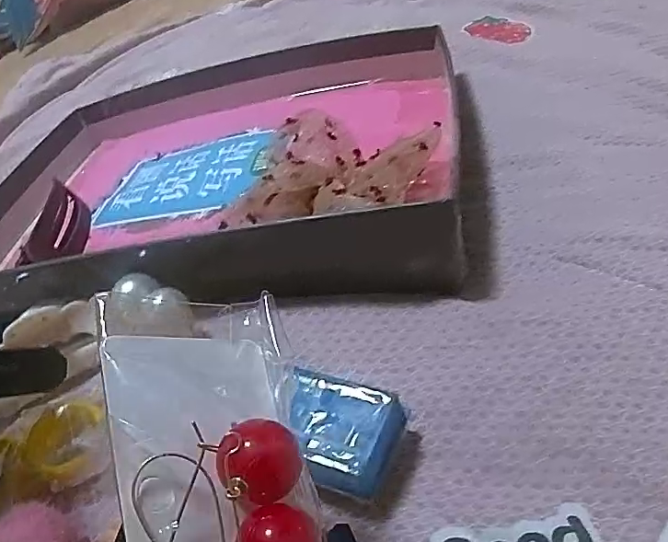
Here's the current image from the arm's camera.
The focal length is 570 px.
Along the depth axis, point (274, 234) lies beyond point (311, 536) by 4.4 inches.
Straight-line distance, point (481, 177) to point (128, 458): 8.6 inches.
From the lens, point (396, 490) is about 6.3 inches away.
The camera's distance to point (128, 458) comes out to 4.1 inches.
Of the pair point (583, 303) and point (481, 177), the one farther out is point (481, 177).
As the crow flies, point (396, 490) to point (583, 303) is 3.9 inches.
